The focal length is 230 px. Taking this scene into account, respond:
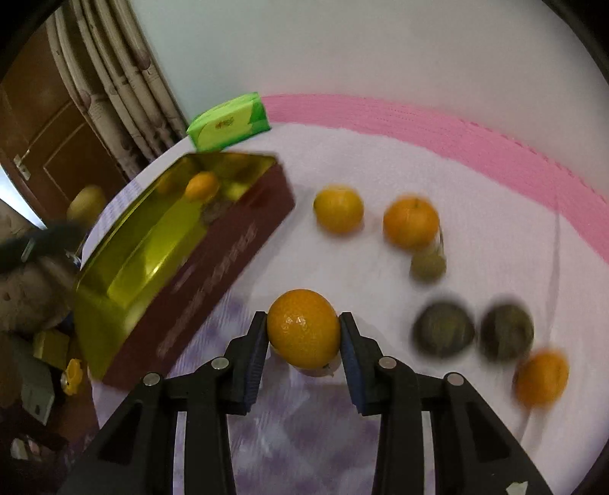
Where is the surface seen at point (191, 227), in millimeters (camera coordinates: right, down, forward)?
(-134, -36, 257)

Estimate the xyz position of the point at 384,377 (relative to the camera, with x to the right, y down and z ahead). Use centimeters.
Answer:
(2.8, 4.1, 7.0)

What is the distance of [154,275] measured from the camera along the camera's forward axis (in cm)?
22.7

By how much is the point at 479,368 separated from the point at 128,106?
151.9cm

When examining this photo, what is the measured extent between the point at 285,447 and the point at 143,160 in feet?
4.691

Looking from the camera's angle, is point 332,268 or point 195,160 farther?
point 195,160

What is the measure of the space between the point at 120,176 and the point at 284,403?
1453mm

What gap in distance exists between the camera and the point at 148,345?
0.132 m

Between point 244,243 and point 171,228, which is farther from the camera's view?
point 171,228

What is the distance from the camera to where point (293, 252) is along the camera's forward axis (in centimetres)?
19.7

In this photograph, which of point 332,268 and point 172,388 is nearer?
point 172,388

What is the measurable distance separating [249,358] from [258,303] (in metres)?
0.096

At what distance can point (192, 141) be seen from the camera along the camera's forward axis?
34.8cm

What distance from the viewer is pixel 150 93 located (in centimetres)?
84.5

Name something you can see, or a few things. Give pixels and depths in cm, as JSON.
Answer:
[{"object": "sharp orange", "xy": [303, 328], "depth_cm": 10.1}]

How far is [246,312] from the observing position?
0.174 m

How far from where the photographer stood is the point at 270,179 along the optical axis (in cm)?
18.6

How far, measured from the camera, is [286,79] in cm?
47.9
